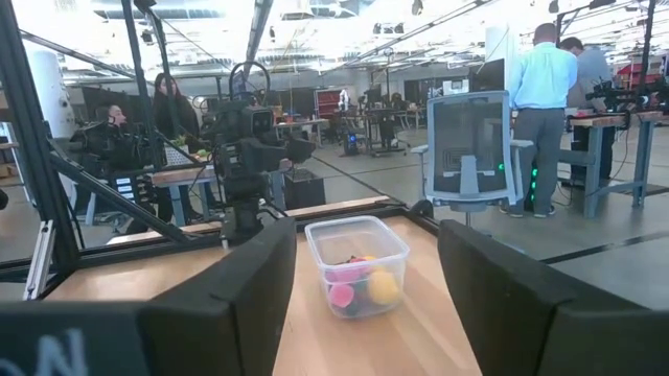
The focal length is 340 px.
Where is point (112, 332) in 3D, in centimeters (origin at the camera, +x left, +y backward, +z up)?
(2.3, -3.4, -1.5)

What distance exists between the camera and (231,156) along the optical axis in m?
0.59

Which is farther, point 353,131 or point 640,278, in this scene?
point 353,131

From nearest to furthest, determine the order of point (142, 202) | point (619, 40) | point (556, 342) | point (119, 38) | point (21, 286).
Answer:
point (556, 342) < point (21, 286) < point (142, 202) < point (619, 40) < point (119, 38)

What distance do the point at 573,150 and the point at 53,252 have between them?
3785mm

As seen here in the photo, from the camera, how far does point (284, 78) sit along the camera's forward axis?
5054 mm

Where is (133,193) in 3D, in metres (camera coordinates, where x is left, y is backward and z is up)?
(1.139, -1.904, -0.050)

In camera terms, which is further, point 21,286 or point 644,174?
point 644,174

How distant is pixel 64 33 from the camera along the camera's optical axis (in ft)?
13.28

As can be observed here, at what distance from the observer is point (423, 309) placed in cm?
45.7

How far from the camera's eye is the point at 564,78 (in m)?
2.90

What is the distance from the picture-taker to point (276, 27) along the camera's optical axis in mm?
4836

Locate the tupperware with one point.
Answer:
(358,261)

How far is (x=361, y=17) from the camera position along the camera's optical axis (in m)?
4.87

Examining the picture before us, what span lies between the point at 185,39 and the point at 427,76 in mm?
3462

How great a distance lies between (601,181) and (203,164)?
3.67 m

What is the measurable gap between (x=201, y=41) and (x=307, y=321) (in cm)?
505.8

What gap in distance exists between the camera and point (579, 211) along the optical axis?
319.9 centimetres
